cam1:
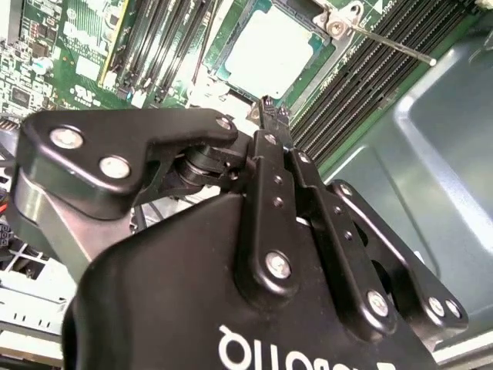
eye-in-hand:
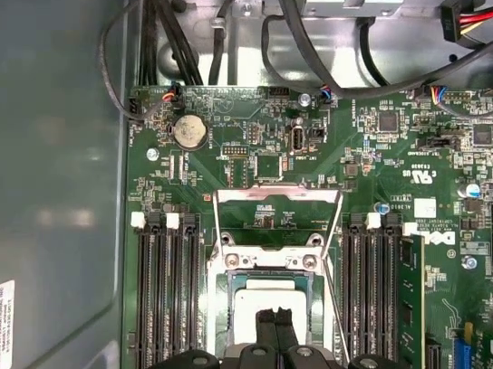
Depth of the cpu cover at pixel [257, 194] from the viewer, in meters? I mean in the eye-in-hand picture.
Approx. 0.218 m.
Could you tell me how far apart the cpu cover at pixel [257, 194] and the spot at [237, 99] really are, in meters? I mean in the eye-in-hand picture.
Approx. 0.061 m.
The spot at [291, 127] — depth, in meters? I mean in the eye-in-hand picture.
Approx. 0.223 m.
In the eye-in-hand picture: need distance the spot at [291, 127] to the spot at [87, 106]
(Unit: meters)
Approx. 0.117 m.
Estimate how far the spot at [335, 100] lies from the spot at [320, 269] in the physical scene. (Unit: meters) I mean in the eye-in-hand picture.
Approx. 0.105 m.
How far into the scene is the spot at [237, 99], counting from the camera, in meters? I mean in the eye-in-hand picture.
Approx. 0.226 m.
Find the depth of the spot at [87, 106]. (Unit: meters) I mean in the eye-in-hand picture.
Approx. 0.175 m.
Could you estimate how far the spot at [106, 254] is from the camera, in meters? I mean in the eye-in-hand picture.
Approx. 0.202 m.
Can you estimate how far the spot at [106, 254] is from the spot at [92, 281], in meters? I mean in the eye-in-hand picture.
Approx. 0.021 m.
